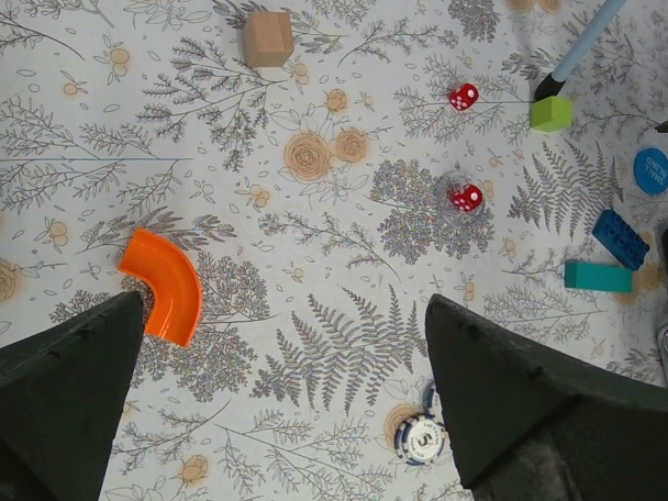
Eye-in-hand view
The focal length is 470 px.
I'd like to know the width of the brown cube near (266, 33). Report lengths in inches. 1.4 in
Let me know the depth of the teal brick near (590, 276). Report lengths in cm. 45.7 cm
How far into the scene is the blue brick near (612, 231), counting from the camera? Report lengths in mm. 471 mm
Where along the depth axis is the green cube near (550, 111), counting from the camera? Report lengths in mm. 437 mm
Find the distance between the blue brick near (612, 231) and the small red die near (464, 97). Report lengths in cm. 21.5 cm
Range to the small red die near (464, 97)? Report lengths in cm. 41.5 cm
